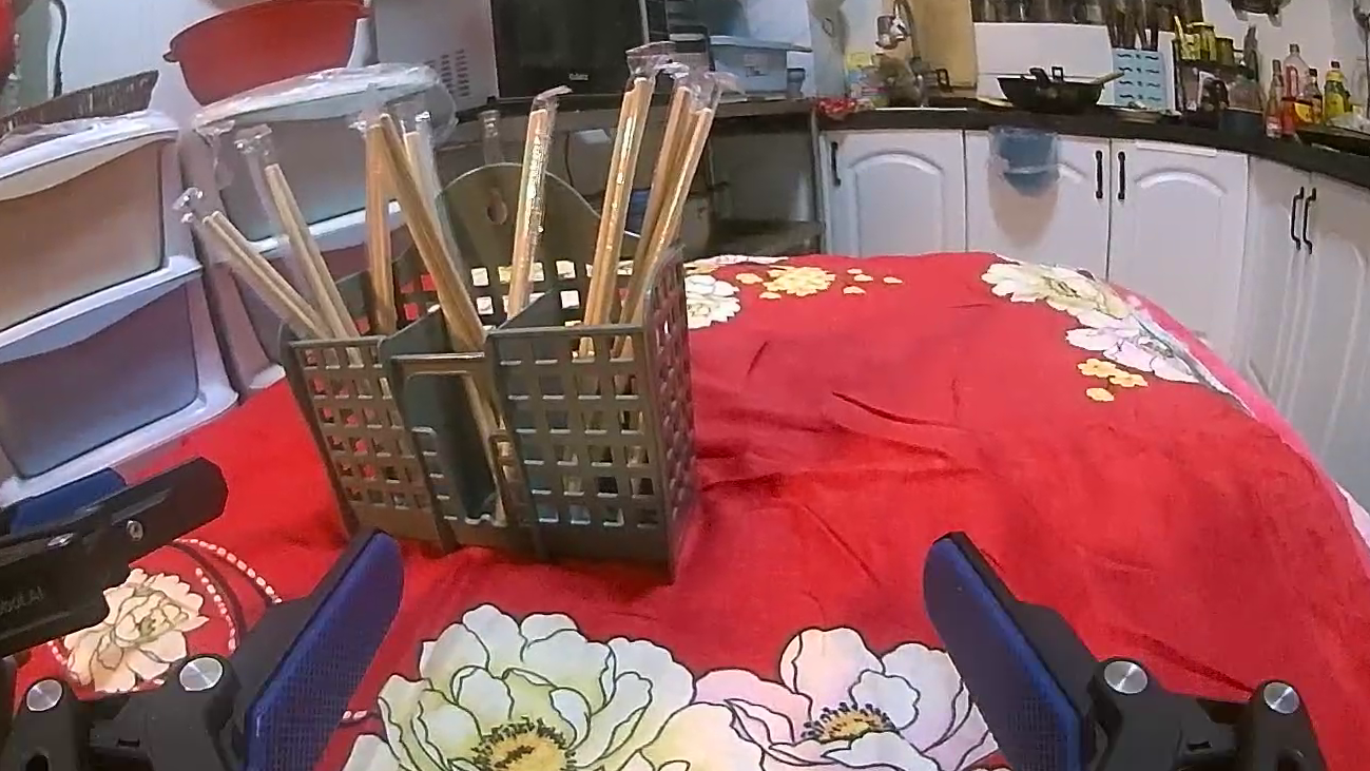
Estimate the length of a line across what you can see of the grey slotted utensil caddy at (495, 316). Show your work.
Actual size ≈ 17.3 cm
Edges: (479, 544), (507, 164)
Size in the image = sqrt((507 - 479)^2 + (544 - 164)^2) = 381 px
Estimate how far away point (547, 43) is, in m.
0.927
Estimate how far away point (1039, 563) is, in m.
0.209
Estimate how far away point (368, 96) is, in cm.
68.7
